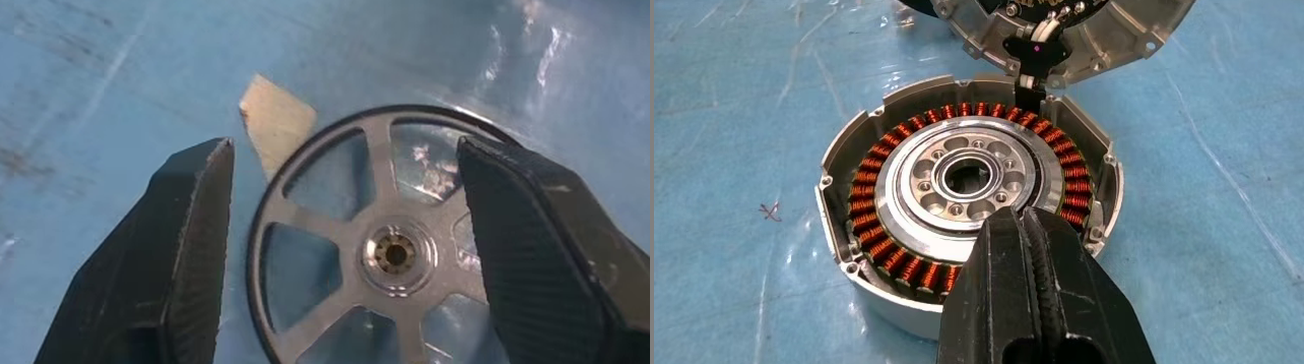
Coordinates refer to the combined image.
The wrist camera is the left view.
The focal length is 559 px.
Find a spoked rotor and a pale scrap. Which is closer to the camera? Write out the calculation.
Spoked rotor: pixel (393, 257), depth ~ 15.9 cm
Pale scrap: pixel (275, 117), depth ~ 18.3 cm
Compare the depths: 15.9 < 18.3
Closer to the camera: spoked rotor
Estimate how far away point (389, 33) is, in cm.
18.6
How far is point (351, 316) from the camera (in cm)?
16.0
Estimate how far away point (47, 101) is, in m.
0.194
